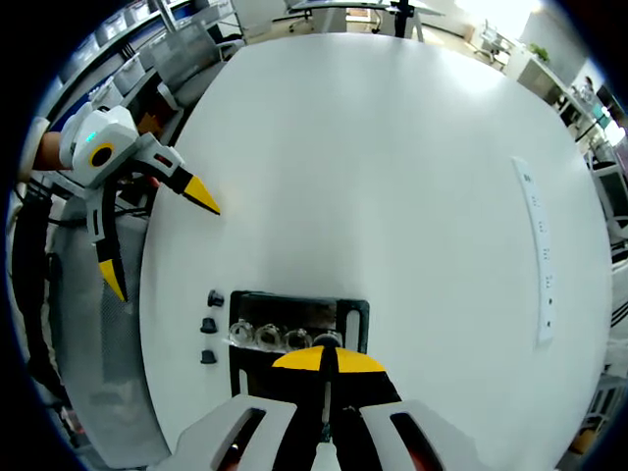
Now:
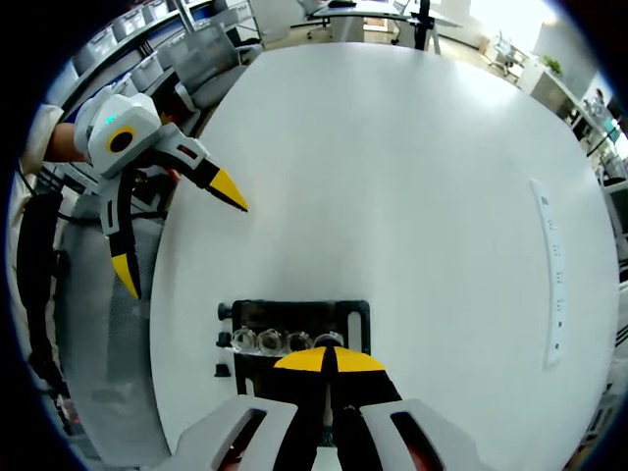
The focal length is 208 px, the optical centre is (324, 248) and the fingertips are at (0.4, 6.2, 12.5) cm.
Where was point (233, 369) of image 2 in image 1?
[226, 359]
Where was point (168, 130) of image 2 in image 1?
[145, 139]
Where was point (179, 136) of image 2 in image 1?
[155, 145]
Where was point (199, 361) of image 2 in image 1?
[191, 356]
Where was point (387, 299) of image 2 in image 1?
[380, 296]
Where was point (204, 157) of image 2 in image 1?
[179, 165]
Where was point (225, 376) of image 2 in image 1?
[212, 363]
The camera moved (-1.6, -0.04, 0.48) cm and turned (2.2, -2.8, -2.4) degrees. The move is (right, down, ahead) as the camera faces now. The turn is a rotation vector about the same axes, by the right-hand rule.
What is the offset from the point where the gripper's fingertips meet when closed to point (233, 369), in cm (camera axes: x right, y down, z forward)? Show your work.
Same point in image 1: (226, 359)
Lens distortion: too large to triangulate
Depth by eye ≈ 18.4 cm
Right of the camera ≈ -9.9 cm
Down from the camera ≈ 13.2 cm
Offset = (right, down, depth) - fingertips = (-9.9, 13.2, 18.4) - (0.4, 6.2, 12.5) = (-10.3, 7.0, 5.9) cm
Between the fingers? no
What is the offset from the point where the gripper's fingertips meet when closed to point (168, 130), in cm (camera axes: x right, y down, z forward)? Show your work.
Same point in image 1: (145, 139)
Lens distortion: too large to triangulate
Depth by eye ≈ 13.5 cm
Right of the camera ≈ -15.3 cm
Down from the camera ≈ -11.6 cm
Offset = (right, down, depth) - fingertips = (-15.3, -11.6, 13.5) - (0.4, 6.2, 12.5) = (-15.7, -17.8, 1.0) cm
Between the fingers? no
